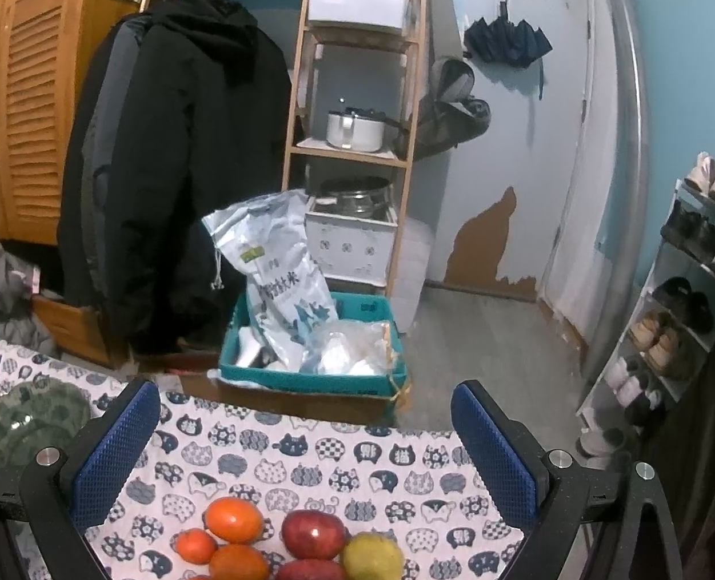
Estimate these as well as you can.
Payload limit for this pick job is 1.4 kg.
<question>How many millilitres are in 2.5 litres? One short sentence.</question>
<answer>There are 2500 millilitres in 2.5 litres.</answer>
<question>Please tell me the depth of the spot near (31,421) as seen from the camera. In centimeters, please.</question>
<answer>Depth: 35.6 centimeters.</answer>
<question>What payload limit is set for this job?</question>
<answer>1.4 kg</answer>
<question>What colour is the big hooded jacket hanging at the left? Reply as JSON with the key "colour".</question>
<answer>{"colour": "black"}</answer>
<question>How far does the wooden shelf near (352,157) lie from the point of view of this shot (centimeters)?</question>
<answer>Depth: 79.4 centimeters.</answer>
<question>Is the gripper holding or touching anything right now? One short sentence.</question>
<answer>The gripper is open and isn't holding anything.</answer>
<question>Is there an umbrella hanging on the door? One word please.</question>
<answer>Yes</answer>
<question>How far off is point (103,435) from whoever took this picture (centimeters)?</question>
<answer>Approximately 6.7 centimeters.</answer>
